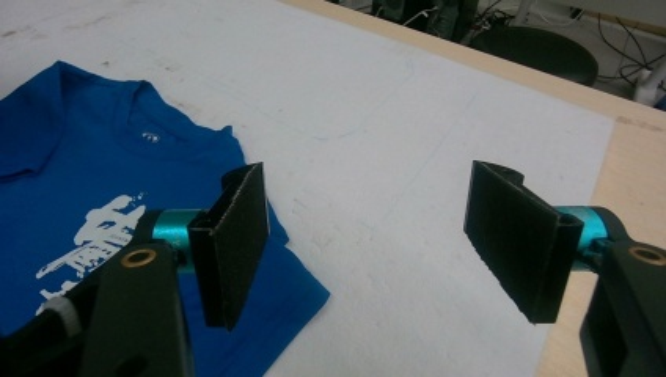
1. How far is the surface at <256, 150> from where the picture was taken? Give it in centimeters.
29.9 cm
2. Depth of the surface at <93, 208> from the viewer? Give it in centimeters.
25.5 cm
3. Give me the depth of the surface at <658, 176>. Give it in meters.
0.281 m
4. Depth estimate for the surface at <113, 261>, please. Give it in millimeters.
66 mm
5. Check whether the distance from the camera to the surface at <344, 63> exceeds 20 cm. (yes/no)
yes
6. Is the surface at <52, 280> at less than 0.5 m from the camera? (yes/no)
yes
